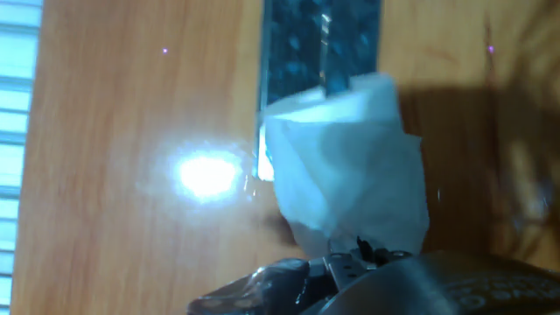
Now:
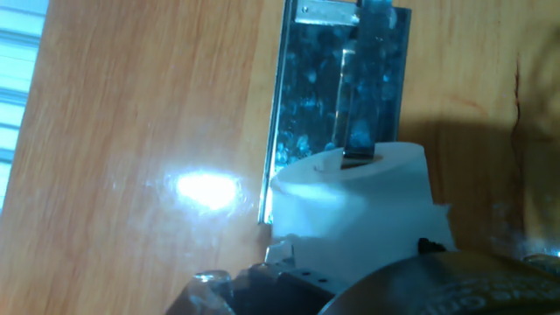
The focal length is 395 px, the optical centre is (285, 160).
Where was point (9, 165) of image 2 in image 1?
[20, 147]
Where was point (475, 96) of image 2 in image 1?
[448, 49]
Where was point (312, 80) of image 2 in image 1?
[295, 45]
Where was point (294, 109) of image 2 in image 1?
[279, 74]
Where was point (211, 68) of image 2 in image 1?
[199, 42]
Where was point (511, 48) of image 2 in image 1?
[479, 0]
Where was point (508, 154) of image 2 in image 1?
[482, 100]
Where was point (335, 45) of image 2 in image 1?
[314, 11]
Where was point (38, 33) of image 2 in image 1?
[36, 23]
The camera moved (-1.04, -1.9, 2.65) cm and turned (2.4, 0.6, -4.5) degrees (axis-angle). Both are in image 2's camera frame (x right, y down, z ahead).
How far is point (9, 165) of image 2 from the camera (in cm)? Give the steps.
Match in image 1: (20, 147)
Lens distortion: small
Without the rotation = (20, 147) rotated by (-2.4, -0.6, 4.5) degrees = (16, 142)
Disparity in y = 142 − 165 = -23 px
Pixels from centre = 142 − 160 = -18 px
Depth = (focal length × move down − pixels from centre × move ahead) / disparity = (395 × (-1.9) − (-18) × 2.65) / (-23) = (-750.5 − (-47.7)) / (-23) = -702.8 / (-23) = 30.6 cm
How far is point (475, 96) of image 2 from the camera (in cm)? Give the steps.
Match in image 1: (448, 49)
Lens distortion: small
Without the rotation = (448, 49) rotated by (-2.4, -0.6, 4.5) degrees = (449, 80)
Disparity in x = 449 − 475 = -26 px
Pixels from centre = 449 − 285 = 164 px
Depth = (focal length × move right − pixels from centre × move ahead) / disparity = (395 × (-1.04) − 164 × 2.65) / (-26) = (-410.8 − 434.6) / (-26) = -845.4 / (-26) = 32.5 cm
